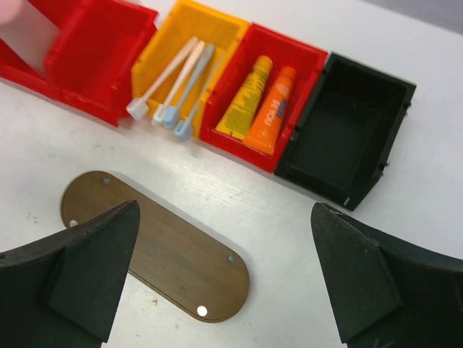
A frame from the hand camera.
how far ahead along the gripper direction is the yellow bin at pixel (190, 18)
A rough figure will do.
Answer:
15in
How far to the side of the end effector does the yellow bin lie? A rough figure will do.
Answer:
2in to the left
